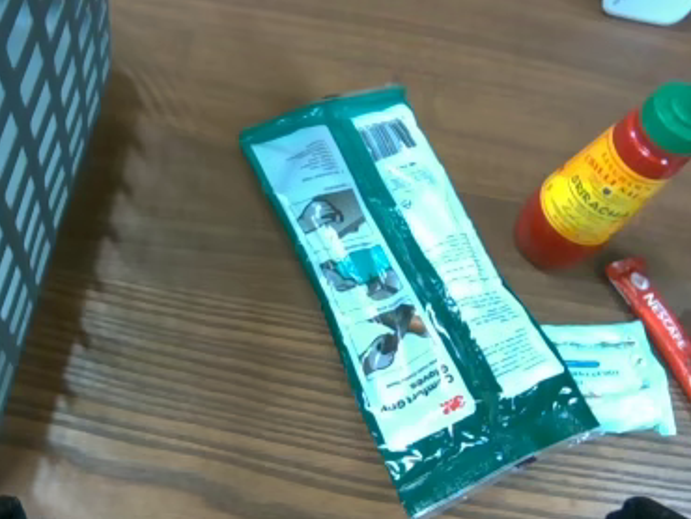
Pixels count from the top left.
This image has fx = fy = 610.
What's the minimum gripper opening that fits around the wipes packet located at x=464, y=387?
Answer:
12.4cm
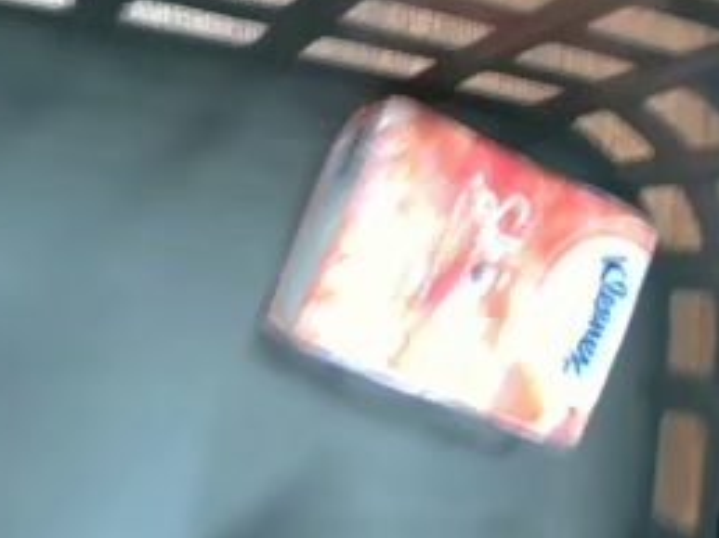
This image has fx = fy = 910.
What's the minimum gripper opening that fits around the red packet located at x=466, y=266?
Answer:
7.4cm
